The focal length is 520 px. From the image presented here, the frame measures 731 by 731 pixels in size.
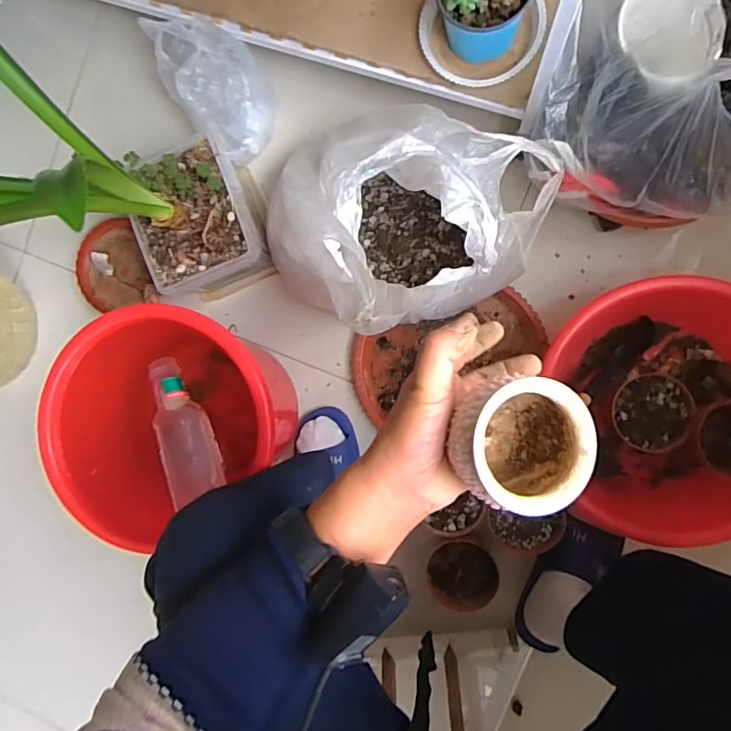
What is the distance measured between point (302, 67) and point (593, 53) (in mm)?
433

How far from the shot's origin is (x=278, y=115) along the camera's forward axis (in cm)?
86.5

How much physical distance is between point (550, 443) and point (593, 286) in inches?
21.46

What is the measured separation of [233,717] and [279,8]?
2.847 feet

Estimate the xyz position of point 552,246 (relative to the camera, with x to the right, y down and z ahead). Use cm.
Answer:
(29.6, -18.8, 82.7)

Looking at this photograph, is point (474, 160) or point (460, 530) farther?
point (460, 530)

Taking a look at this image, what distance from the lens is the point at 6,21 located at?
3.405ft

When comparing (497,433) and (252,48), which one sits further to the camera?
(252,48)

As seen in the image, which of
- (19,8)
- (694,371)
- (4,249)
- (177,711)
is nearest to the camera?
(177,711)

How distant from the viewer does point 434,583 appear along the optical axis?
0.76 metres

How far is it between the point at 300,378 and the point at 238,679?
1.984ft

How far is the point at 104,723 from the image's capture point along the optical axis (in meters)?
0.31

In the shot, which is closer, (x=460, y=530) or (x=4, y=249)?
(x=460, y=530)

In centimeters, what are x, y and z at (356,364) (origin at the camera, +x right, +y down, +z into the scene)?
(-1.6, -0.1, 86.4)

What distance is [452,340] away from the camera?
33.6 centimetres

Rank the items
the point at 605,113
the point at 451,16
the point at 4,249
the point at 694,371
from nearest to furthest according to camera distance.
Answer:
1. the point at 605,113
2. the point at 451,16
3. the point at 694,371
4. the point at 4,249

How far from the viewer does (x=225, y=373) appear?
82.7 centimetres

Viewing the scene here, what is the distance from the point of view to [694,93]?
507 millimetres

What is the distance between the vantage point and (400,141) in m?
0.62

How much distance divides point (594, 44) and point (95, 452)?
0.79 m

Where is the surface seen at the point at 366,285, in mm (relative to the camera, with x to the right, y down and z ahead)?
(1, -88, 573)

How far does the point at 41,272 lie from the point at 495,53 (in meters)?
0.89

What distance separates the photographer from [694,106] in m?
0.51
